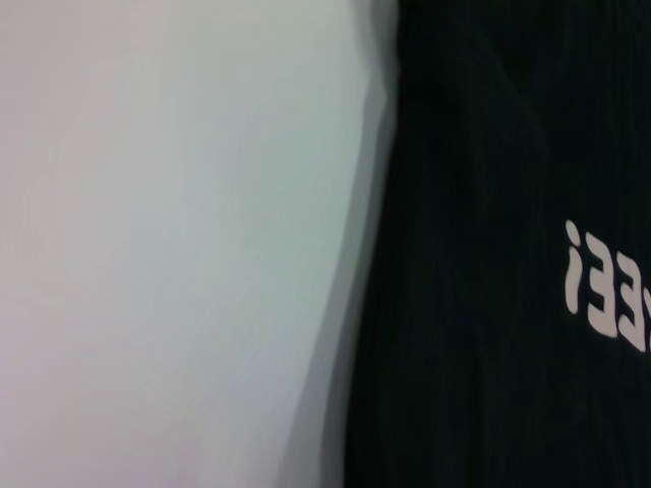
> How far is the surface at 497,307 from where the picture was taken?
[A] 25.8 cm
[B] 50.9 cm
[C] 100.2 cm
A
> How far is the surface at 481,254 from where the picture was taken?
[A] 25.3 cm
[B] 36.6 cm
A
> How far is the surface at 152,184 from where the picture was taken?
[A] 3.5 cm
[B] 16.6 cm
[C] 7.6 cm
B
> How far is the surface at 589,308 from where the picture was taken?
[A] 62.1 cm
[B] 32.6 cm
[C] 9.0 cm
[D] 17.1 cm
B
> How far is the surface at 269,130 from where the picture was taken?
[A] 19.9 cm
[B] 5.1 cm
[C] 39.2 cm
[D] 10.1 cm
A
> How far is the surface at 609,103 from where the picture was taken?
[A] 20.5 cm
[B] 40.3 cm
B
> the surface at 185,364 further than 8.2 cm from cam
[A] No
[B] Yes
B
> Length of the straight line joining the surface at 152,184 and the surface at 609,103?
[A] 72.5 cm
[B] 49.7 cm
[C] 34.0 cm
[D] 105.9 cm
C
